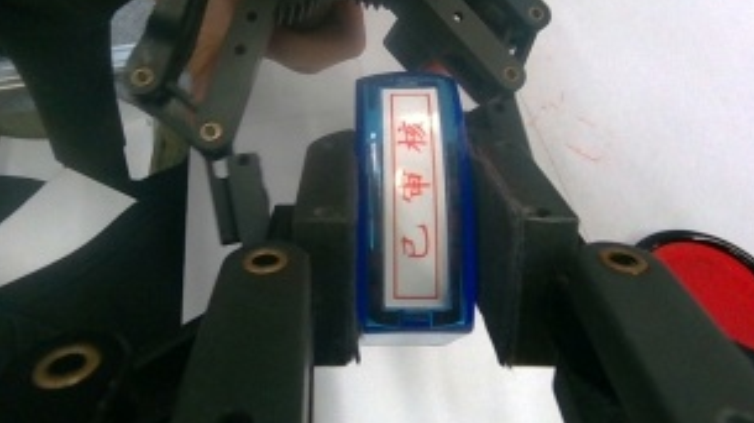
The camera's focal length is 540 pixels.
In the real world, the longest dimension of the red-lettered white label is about 3.7 cm.
